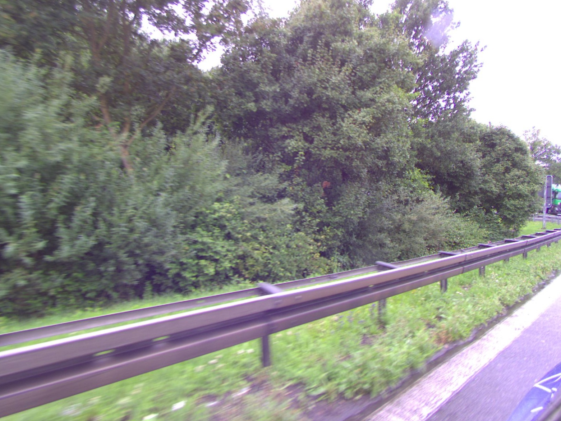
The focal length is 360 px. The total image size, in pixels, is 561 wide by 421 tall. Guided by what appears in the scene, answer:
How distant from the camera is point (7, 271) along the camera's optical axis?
16.2 feet

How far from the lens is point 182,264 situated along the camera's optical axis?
7.59 metres

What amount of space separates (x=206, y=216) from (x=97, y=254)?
2384mm

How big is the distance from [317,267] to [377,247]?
4.46 m

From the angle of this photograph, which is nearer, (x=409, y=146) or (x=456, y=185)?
(x=409, y=146)

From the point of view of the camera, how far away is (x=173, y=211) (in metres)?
6.95

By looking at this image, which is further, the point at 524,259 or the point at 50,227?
the point at 524,259

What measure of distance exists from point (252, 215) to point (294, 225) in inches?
63.4

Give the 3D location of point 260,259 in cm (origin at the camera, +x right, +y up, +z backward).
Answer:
(-48, -111, -851)

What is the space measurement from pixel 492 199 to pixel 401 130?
44.9 ft

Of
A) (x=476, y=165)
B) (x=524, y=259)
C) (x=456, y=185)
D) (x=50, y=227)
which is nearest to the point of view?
(x=50, y=227)

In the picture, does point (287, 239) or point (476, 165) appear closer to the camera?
point (287, 239)

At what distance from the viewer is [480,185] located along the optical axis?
21519mm

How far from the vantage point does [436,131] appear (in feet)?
52.6

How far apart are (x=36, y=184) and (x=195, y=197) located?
10.3 ft

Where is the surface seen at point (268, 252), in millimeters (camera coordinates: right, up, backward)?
(-290, -974, -8568)

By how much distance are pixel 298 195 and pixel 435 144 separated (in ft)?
28.1

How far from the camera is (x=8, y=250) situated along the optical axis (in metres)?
4.92

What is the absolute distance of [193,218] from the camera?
794 centimetres

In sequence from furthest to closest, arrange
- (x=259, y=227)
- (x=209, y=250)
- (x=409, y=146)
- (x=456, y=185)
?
(x=456, y=185) → (x=409, y=146) → (x=259, y=227) → (x=209, y=250)

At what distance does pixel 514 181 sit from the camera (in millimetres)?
21105

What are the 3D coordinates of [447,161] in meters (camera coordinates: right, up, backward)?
(7.97, 2.24, -17.64)

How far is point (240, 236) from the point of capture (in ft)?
28.9
